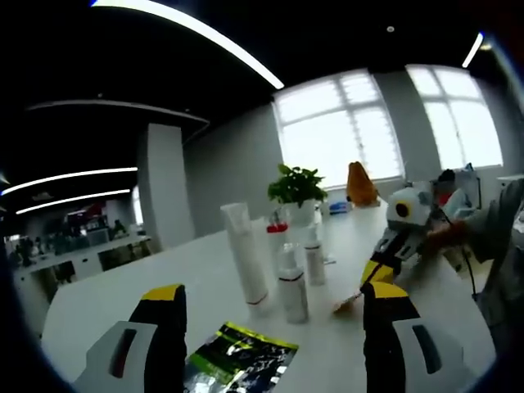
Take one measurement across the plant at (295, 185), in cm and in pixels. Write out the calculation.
True size ≈ 32.2 cm
Edges: (274, 182), (324, 190)
Size in the image = √((324 - 274)² + (190 - 182)²) = 51 px
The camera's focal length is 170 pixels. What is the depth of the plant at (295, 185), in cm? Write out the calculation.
Distance from the camera = focal length · true size / size in the image = 170 · 32.2 / 51 = 107.3 cm
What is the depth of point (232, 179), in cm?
298.2
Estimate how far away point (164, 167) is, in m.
2.36
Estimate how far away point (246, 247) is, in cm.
23.9
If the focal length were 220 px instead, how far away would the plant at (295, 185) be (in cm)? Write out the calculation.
Distance from the camera = focal length · true size / size in the image = 220 · 32.2 / 51 = 138.9 cm
